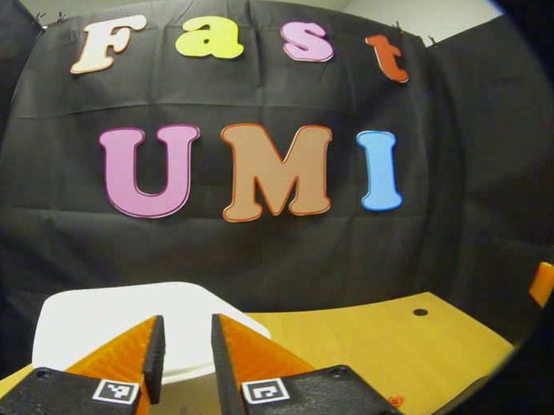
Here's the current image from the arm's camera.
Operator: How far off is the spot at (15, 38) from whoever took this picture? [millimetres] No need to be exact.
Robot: approximately 330 mm
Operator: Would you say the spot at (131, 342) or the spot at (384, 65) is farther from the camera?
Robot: the spot at (384, 65)
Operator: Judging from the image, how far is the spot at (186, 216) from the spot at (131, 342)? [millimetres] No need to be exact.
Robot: approximately 608 mm
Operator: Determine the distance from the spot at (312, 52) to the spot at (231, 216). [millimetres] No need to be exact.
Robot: approximately 673 mm
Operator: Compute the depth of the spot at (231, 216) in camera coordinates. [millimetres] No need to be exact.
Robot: approximately 689 mm
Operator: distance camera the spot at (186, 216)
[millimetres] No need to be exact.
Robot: approximately 669 mm
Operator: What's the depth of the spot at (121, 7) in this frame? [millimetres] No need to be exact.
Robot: approximately 598 mm
